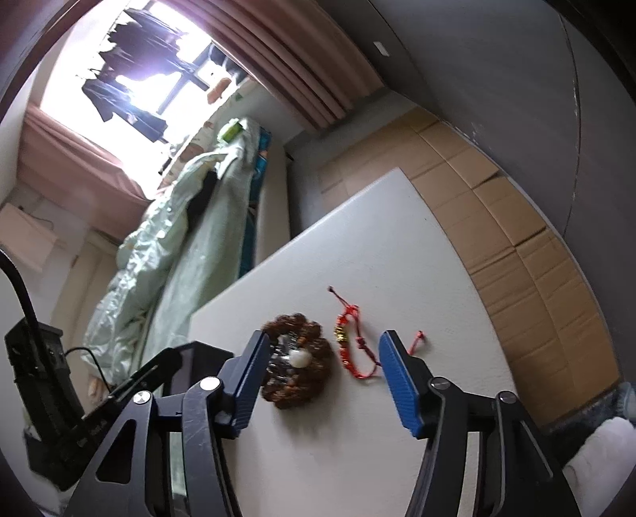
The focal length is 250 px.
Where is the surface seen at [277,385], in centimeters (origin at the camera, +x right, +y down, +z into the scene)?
(-3.9, 9.9, 20.1)

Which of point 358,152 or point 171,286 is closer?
point 171,286

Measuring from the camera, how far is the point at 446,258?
0.538ft

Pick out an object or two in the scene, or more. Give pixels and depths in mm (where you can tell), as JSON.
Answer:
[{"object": "floor", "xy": [517, 239], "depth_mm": 481}, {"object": "brown bracelet", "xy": [302, 378]}, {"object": "red bracelet", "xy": [352, 350]}]

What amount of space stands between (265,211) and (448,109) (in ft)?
2.671

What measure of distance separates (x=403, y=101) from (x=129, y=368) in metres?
1.830

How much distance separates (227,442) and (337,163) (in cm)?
122.8

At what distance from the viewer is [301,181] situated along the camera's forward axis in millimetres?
1315

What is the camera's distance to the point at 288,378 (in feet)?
0.657

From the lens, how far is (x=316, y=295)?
24.0 centimetres

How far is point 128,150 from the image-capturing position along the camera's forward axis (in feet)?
5.098

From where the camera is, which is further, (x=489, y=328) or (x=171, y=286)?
(x=171, y=286)

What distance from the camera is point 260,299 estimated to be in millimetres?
300

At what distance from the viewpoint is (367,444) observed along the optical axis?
5.58 inches

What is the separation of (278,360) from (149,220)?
1.304 meters

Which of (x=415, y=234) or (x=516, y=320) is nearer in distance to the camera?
(x=415, y=234)

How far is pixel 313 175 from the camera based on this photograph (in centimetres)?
127.0

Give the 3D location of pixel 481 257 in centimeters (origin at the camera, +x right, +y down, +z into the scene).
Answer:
(41.8, -4.4, 53.7)
